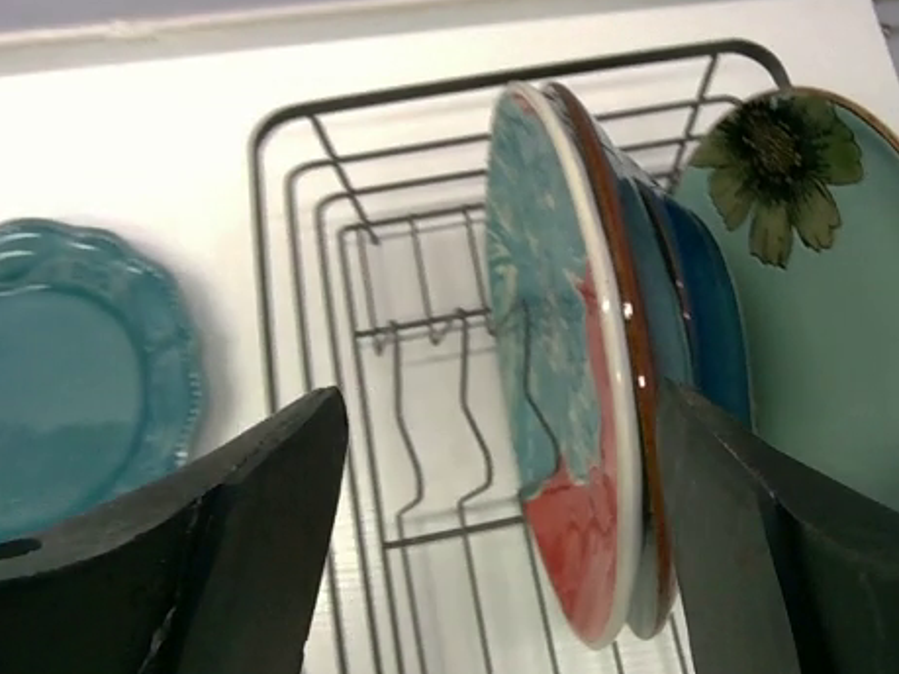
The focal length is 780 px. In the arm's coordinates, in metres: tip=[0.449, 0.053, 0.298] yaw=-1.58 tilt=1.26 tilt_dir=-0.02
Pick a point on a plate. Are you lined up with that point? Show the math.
Plate: at (49, 375)
Spot straight below the gripper: (505, 534)
Gap right in the image ≈ -0.242 m
Gap up in the image ≈ 0.080 m
Image right, in the arm's axes = (cos(yaw), sin(yaw)) = (cos(-1.58), sin(-1.58)) = (-0.009, -1.000)
Image up, in the arm's axes = (-sin(yaw), cos(yaw)) = (1.000, -0.009)
Move = gap right × image right + gap up × image up = -0.242 × (-0.009, -1.000) + 0.080 × (1.000, -0.009) = (0.082, 0.241) m
Target = tip + move = (0.449, 0.053) + (0.082, 0.241) = (0.531, 0.294) m
Distance to move = √(0.082² + 0.241²) = 0.255 m
Lined up (within 0.02 m)? 0.255 ≥ 0.02, so no
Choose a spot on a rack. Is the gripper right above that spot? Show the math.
Rack: at (441, 657)
Spot straight below the gripper: (505, 534)
Gap right in the image ≈ -0.031 m
Gap up in the image ≈ -0.058 m
Image right, in the arm's axes = (cos(yaw), sin(yaw)) = (cos(-1.58), sin(-1.58)) = (-0.009, -1.000)
Image up, in the arm's axes = (-sin(yaw), cos(yaw)) = (1.000, -0.009)
Move = gap right × image right + gap up × image up = -0.031 × (-0.009, -1.000) + (-0.058) × (1.000, -0.009) = (-0.058, 0.032) m
Target = tip + move = (0.449, 0.053) + (-0.058, 0.032) = (0.391, 0.085) m
Distance to move = √((-0.058)² + 0.032²) = 0.066 m
Lined up (within 0.02 m)? 0.066 ≥ 0.02, so no
